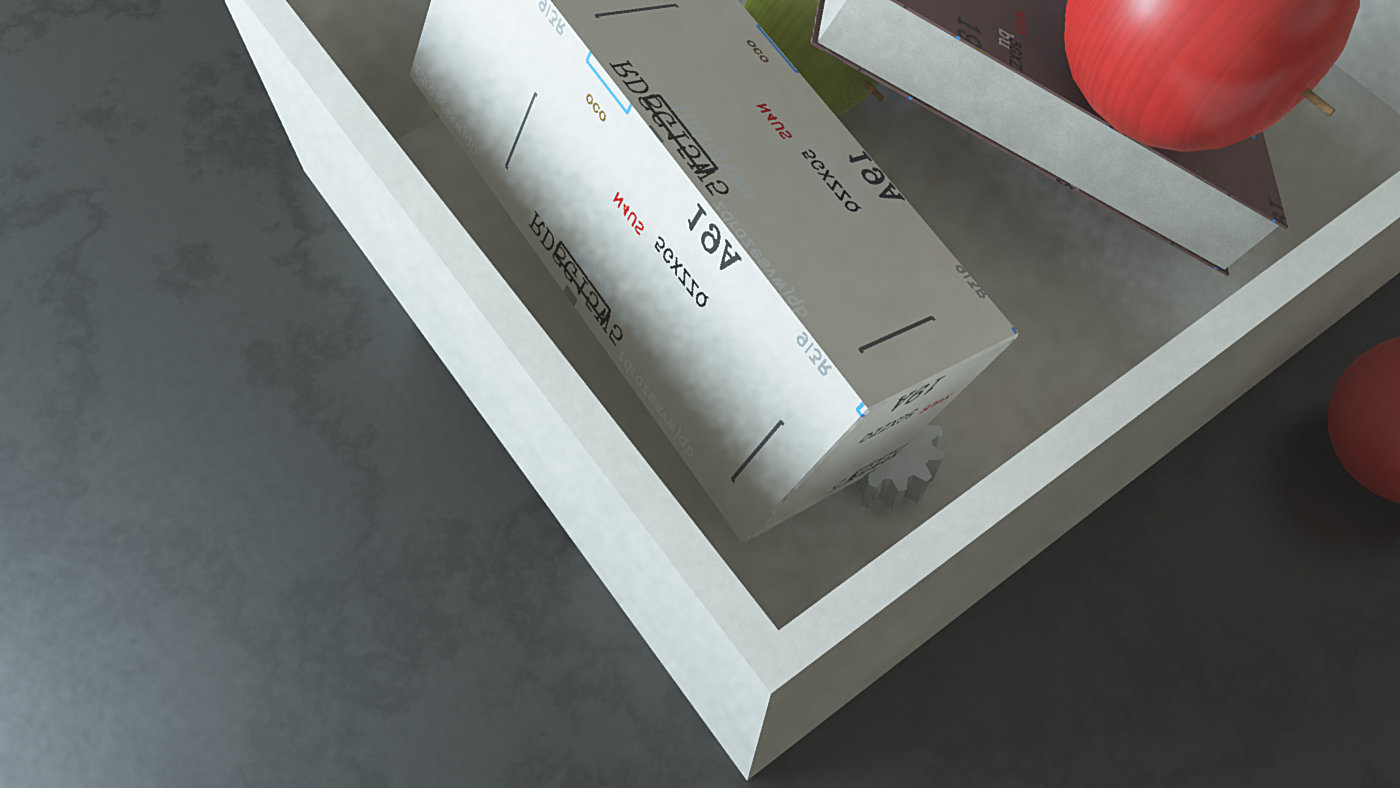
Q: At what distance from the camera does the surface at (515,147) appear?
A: Around 0.373m.
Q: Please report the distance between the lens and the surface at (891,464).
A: Around 0.395m.
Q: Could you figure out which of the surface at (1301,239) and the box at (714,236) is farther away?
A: The surface at (1301,239).
